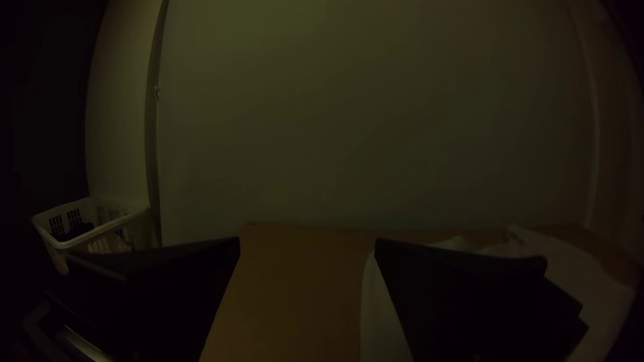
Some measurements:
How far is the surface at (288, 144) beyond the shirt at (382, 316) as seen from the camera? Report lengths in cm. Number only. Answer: 33
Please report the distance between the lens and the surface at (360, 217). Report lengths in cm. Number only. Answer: 58
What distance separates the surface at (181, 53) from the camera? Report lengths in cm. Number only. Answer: 56
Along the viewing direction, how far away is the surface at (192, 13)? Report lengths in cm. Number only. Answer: 53
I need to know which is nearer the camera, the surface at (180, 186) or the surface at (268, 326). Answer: surface at (268, 326)
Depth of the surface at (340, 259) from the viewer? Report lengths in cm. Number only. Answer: 40
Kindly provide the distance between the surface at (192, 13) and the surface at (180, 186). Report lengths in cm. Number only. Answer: 57
